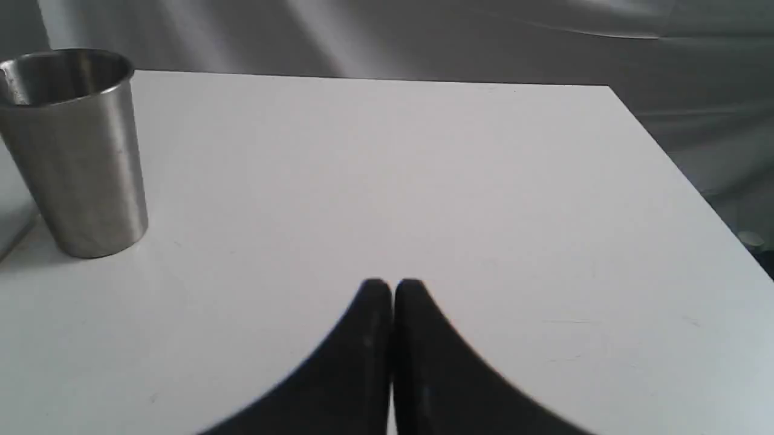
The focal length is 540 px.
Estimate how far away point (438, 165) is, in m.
0.52
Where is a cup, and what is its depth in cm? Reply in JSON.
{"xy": [75, 151], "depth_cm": 31.3}
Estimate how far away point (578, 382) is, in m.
0.32
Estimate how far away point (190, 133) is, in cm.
52.3
